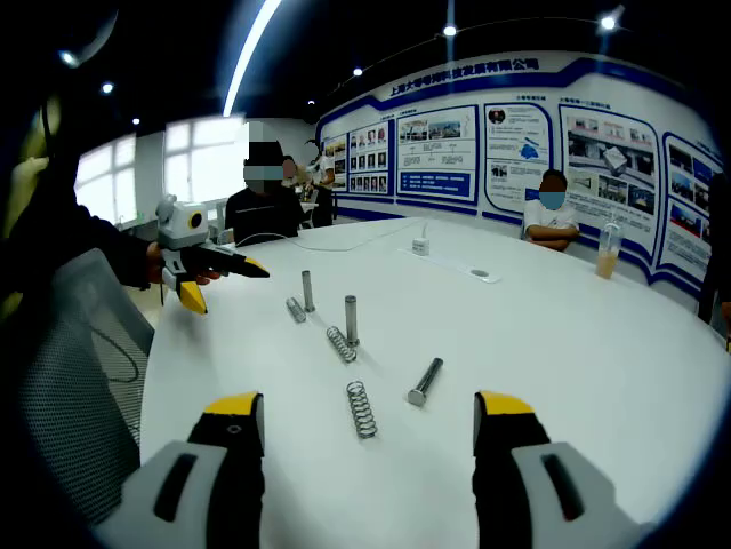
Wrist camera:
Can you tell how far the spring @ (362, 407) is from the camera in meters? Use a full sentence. The spring @ (362, 407) is at a depth of 0.180 m.
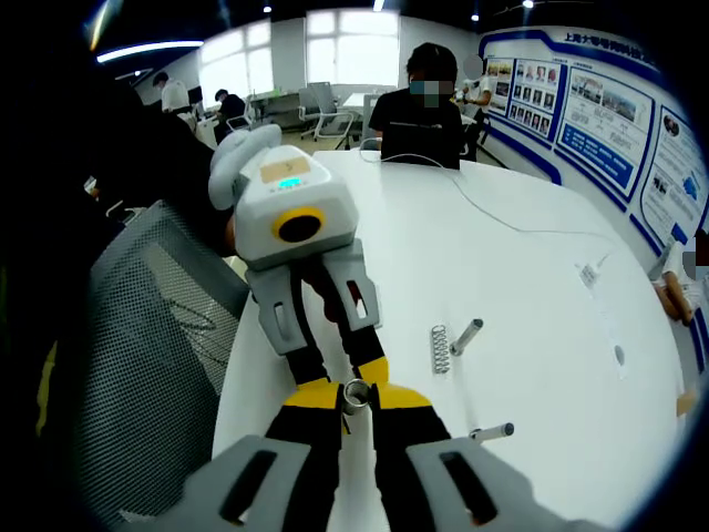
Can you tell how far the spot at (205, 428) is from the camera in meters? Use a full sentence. The spot at (205, 428) is at a depth of 0.179 m.
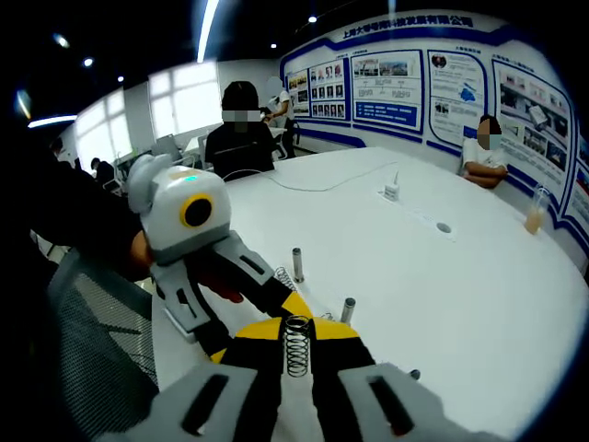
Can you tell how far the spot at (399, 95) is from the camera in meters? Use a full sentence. The spot at (399, 95) is at a depth of 1.657 m.
